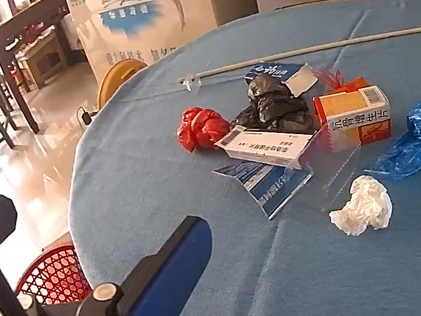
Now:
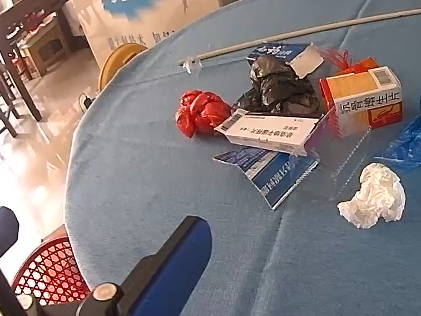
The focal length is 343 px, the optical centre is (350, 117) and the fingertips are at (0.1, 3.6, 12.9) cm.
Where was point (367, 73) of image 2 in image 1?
[358, 92]
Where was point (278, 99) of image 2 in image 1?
[275, 117]
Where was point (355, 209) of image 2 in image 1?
[345, 218]
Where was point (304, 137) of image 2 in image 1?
[298, 152]
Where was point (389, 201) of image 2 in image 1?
[376, 209]
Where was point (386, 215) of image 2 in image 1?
[374, 223]
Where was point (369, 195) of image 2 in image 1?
[359, 205]
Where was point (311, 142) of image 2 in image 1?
[305, 156]
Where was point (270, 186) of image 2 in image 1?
[266, 197]
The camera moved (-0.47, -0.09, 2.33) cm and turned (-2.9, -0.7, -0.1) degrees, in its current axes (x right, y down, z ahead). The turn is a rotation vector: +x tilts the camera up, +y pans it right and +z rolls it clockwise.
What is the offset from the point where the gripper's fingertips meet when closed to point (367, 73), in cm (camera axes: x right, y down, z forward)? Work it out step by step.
Same point in image 1: (358, 92)
Lens distortion: small
Corrected for the turn = (358, 92) rotated by (2.9, 0.7, 0.1) degrees = (362, 74)
Parallax in x = 362 − 367 = -5 px, too small to triangulate
Depth by eye ≈ 37.7 cm
Right of the camera = (x − centre x) × depth ÷ focal length = (367 − 350) × 37.7 ÷ 343 = 1.9 cm
Down from the camera = (y − centre y) × depth ÷ focal length = (73 − 117) × 37.7 ÷ 343 = -4.8 cm
Offset = (right, down, depth) − fingertips = (1.9, -4.8, 37.7) − (0.1, 3.6, 12.9) = (1.8, -8.4, 24.8) cm
Between the fingers? no
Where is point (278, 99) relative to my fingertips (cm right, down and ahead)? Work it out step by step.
Same point in image 1: (275, 117)
Lens distortion: small
Corrected for the turn = (275, 117) rotated by (2.9, 0.7, 0.1) degrees = (279, 100)
Parallax in x = 279 − 278 = 1 px, too small to triangulate
Depth by eye ≈ 37.7 cm
Right of the camera = (x − centre x) × depth ÷ focal length = (278 − 350) × 37.7 ÷ 343 = -7.9 cm
Down from the camera = (y − centre y) × depth ÷ focal length = (99 − 117) × 37.7 ÷ 343 = -2.0 cm
Offset = (right, down, depth) − fingertips = (-7.9, -2.0, 37.7) − (0.1, 3.6, 12.9) = (-8.0, -5.6, 24.8) cm
Between the fingers? no
